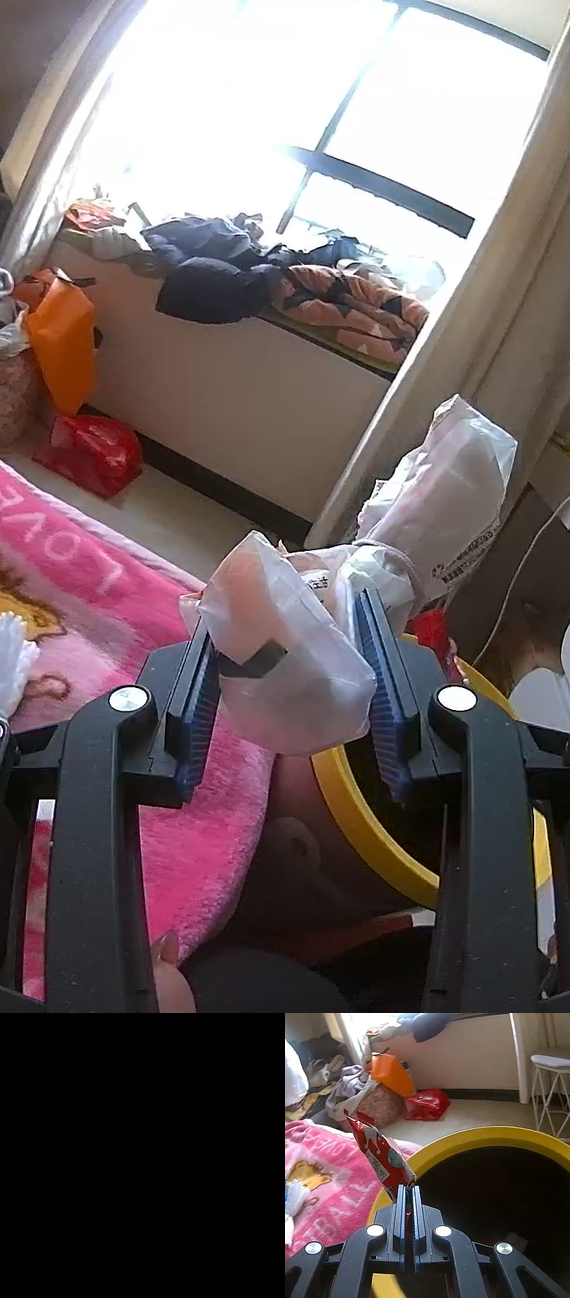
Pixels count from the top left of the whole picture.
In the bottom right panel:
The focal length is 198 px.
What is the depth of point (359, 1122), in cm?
14.4
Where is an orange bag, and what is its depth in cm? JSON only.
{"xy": [392, 1074], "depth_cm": 145.7}
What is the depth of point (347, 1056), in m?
1.74
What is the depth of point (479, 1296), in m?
0.04
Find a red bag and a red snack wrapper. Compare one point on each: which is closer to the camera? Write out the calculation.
Red bag: pixel (426, 1104), depth: about 144.3 cm
Red snack wrapper: pixel (384, 1154), depth: about 13.6 cm
Depths: 13.6 < 144.3
Closer: red snack wrapper
